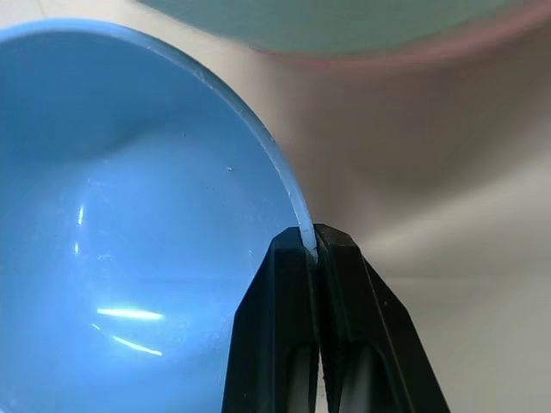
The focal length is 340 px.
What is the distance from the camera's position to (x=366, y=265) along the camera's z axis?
2.89 inches

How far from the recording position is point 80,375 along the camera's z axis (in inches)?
5.37

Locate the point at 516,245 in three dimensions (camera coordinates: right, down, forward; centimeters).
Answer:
(7.7, 1.2, 10.8)

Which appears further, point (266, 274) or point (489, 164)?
point (489, 164)

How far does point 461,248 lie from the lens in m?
0.117

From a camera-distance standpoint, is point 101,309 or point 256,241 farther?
point 101,309

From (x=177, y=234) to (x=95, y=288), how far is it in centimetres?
4.7

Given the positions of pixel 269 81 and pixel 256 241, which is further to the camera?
pixel 269 81

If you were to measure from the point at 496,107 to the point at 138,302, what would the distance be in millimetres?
149

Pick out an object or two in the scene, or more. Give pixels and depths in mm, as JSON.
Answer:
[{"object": "blue bowl", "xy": [130, 215], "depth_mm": 136}]

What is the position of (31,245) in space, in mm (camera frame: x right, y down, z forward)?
(-100, 16, 138)

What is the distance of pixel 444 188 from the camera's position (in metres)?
0.118

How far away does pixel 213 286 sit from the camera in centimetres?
13.0

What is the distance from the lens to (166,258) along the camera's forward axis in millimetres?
136

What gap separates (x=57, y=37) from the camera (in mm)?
83

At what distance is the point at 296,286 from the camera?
0.067m

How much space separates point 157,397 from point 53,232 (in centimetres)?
7.9

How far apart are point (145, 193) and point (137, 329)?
0.057 m
